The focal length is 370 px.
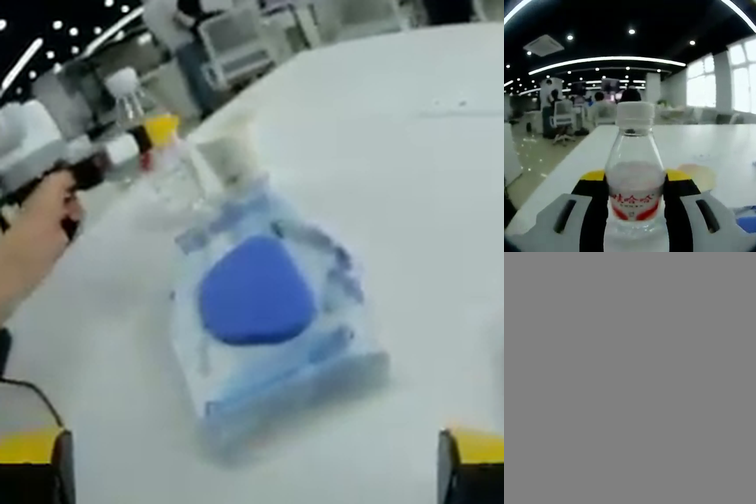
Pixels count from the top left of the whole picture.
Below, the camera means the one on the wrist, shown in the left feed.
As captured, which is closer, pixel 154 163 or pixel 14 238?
pixel 14 238

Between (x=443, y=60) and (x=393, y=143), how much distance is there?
32.3cm

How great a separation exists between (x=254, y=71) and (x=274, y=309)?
2.779 meters

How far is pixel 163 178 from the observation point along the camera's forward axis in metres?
0.387

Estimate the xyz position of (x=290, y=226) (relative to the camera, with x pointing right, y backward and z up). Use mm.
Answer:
(30, -299, 21)

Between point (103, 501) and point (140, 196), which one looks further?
point (140, 196)

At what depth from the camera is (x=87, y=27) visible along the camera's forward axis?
4228 millimetres

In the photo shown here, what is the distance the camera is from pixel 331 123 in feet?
1.503

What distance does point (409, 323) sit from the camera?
0.636 feet

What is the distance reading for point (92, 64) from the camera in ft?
14.881

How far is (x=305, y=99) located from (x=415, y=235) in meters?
0.422

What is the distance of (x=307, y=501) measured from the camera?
141 millimetres

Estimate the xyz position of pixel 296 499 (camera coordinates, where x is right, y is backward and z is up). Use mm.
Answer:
(21, -144, -113)

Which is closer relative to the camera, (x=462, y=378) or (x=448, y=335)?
(x=462, y=378)

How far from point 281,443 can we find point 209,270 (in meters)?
0.156

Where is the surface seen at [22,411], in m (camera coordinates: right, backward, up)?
(-0.213, -0.274, -0.144)

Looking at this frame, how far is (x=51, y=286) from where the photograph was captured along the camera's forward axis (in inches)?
17.72

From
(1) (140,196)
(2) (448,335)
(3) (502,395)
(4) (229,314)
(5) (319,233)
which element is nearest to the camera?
(3) (502,395)

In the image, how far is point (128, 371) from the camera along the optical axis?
261 mm

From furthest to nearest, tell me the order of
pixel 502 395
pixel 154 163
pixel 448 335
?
pixel 154 163 > pixel 448 335 > pixel 502 395

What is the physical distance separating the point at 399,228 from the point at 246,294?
0.395 feet

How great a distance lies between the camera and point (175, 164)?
1.258ft

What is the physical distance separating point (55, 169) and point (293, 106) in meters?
0.412
